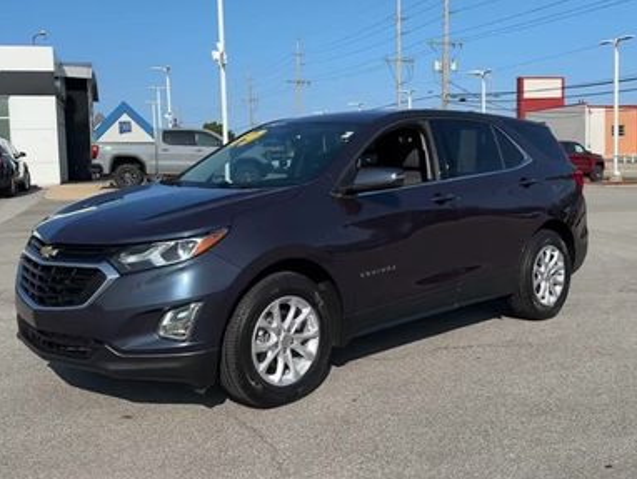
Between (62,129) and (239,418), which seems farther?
(62,129)

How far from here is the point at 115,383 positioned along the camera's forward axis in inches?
196

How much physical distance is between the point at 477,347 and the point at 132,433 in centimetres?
272

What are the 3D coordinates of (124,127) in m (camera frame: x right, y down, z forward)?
(-5.71, -3.29, 22.55)

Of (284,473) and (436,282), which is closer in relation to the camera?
(284,473)

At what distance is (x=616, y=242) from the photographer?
38.5ft

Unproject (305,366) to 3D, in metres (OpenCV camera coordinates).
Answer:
(-0.07, 0.76, 4.63)

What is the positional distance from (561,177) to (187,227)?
3940 mm

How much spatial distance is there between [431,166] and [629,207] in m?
14.8

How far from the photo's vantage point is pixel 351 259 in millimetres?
4790

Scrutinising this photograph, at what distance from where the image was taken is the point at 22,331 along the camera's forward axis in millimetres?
4696

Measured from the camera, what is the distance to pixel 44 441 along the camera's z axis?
161 inches

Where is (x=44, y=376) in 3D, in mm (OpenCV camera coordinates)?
(-1826, 909, 5174)

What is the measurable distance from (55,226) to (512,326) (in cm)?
375

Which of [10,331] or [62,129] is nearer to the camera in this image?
[10,331]

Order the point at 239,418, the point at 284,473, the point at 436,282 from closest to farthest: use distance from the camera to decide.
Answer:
the point at 284,473 < the point at 239,418 < the point at 436,282

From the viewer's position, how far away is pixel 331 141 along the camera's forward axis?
5.31 meters

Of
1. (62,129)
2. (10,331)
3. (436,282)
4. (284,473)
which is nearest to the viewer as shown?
(284,473)

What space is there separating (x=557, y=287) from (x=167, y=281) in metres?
3.89

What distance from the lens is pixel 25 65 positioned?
94.5ft

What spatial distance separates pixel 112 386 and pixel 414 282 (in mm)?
2088

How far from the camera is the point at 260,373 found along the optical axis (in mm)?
4412

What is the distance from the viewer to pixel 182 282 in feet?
13.5
